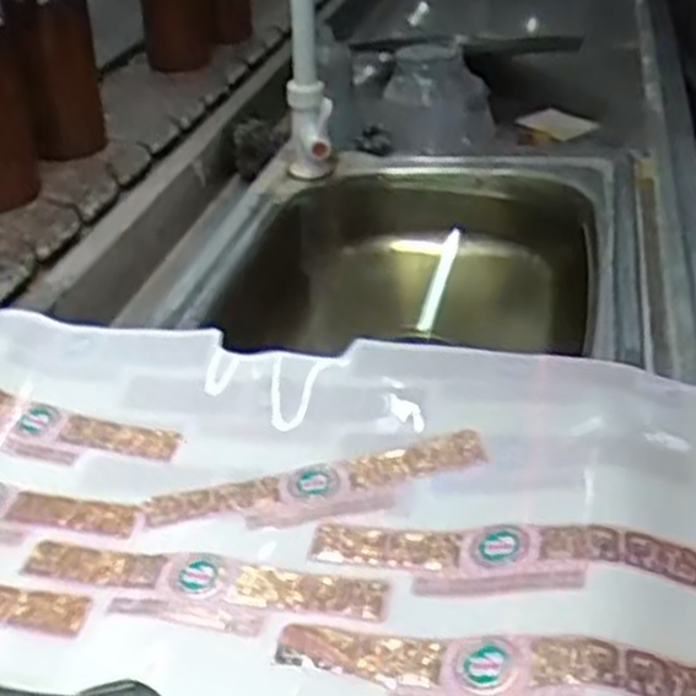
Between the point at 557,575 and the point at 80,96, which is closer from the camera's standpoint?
the point at 557,575

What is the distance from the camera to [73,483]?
0.548 metres

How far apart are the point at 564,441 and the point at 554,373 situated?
5.7 centimetres

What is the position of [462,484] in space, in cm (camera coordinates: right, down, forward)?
(6.2, 7.4, 51.9)

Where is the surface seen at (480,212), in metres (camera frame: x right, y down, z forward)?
(0.131, -0.134, 0.935)

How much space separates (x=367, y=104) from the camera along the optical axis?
39.12 inches

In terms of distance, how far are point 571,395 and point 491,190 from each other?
406mm

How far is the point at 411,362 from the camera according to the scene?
586 millimetres

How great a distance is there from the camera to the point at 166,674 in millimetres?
429

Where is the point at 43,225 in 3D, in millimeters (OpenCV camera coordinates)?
(-264, -106, 804)

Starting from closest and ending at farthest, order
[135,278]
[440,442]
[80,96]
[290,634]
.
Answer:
[290,634] < [440,442] < [135,278] < [80,96]

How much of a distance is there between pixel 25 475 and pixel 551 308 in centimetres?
46.4

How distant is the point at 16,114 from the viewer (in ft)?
2.846

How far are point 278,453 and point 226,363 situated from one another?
7.4 cm

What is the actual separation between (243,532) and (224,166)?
1.741 feet

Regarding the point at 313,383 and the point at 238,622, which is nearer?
the point at 238,622

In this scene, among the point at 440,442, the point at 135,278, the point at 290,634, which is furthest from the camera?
the point at 135,278

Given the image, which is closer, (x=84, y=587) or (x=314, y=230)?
(x=84, y=587)

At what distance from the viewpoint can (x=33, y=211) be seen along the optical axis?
2.746 ft

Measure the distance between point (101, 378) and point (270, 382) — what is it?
0.115m

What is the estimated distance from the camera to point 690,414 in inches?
21.49

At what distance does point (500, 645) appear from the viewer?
1.386 feet

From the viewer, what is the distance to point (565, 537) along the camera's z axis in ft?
1.527
